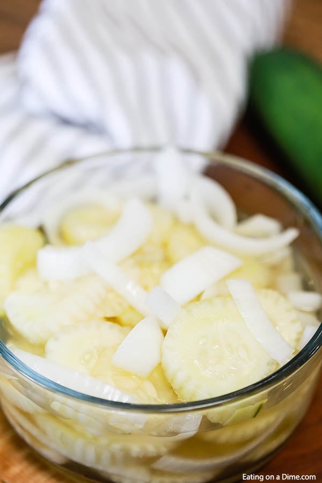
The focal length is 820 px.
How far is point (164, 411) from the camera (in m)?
0.334
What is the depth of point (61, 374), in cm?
36.0
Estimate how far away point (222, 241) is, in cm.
45.1
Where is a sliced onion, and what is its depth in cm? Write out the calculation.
Position in the image: (72, 378)
Opposite edges: (13, 352), (136, 402)
Apparent size = sqrt((136 - 13)^2 + (402 - 352)^2) = 133 px
True size: about 5.8 cm
Distance = focal length * true size / apparent size = 820 * 5.8 / 133 = 35.8 cm
